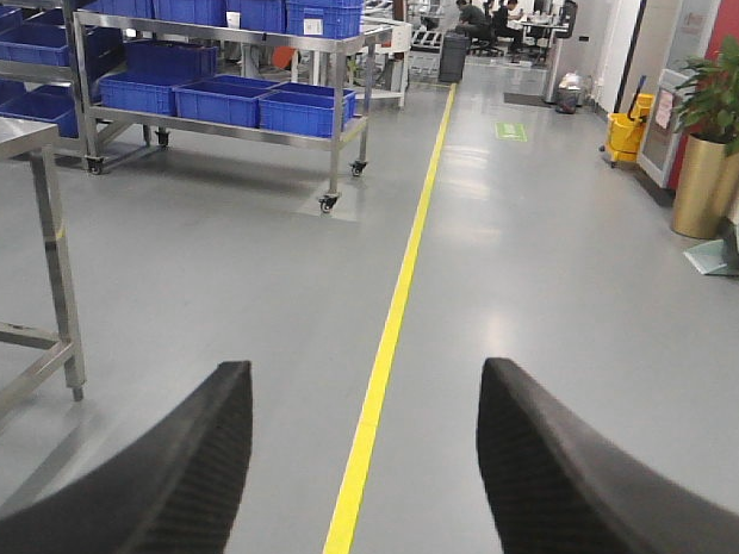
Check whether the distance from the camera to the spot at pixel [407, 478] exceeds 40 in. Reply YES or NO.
YES.
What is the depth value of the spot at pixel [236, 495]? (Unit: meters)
0.112 m or so.
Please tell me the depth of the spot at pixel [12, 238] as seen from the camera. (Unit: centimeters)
Roughly 261.2 cm.
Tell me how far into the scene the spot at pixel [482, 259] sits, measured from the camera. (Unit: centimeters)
Roughly 267.2 cm.
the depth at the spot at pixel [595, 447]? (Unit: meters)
The spot at pixel [595, 447] sits about 0.088 m away.
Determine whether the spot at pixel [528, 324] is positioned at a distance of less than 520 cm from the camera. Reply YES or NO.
YES.
